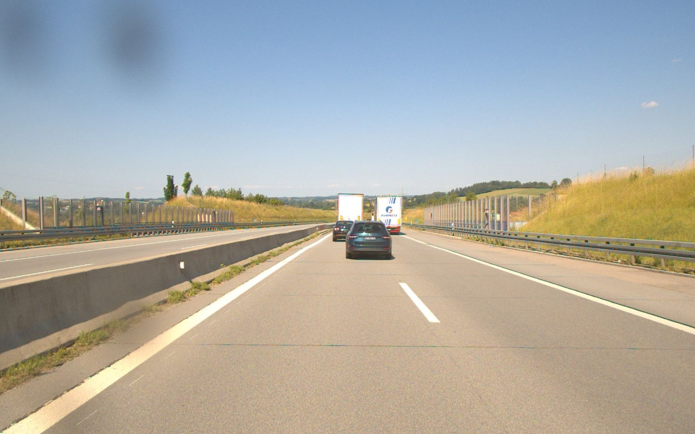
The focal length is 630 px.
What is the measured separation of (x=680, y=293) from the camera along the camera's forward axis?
1354 centimetres

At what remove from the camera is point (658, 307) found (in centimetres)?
1126

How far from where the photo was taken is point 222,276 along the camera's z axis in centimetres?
1536

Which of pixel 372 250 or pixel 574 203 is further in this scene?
pixel 574 203

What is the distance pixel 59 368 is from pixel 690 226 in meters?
22.6

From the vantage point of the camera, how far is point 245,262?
19823mm

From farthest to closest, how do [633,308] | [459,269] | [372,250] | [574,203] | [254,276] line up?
[574,203] → [372,250] → [459,269] → [254,276] → [633,308]

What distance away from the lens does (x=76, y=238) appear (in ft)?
135

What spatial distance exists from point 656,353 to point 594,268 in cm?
1371

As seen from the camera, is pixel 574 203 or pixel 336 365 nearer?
pixel 336 365

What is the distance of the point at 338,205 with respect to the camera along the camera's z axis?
6339 centimetres

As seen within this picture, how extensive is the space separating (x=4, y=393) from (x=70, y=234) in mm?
36850

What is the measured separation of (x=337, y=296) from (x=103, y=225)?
132 ft

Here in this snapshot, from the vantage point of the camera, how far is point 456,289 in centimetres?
1381

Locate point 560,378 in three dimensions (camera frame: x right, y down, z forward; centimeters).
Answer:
(209, 151, 611)

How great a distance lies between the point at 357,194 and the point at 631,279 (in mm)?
47028

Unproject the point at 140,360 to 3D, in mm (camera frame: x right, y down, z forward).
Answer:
(-2222, 1471, 6764)

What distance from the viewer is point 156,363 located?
670cm

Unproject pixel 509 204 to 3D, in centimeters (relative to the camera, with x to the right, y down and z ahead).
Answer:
(1135, -85, 4366)

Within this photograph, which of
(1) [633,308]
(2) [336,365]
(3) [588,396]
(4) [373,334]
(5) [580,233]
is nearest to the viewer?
(3) [588,396]

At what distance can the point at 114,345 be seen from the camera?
761 centimetres

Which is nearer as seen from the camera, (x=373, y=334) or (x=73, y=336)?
(x=73, y=336)

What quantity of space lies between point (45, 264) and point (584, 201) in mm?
29887
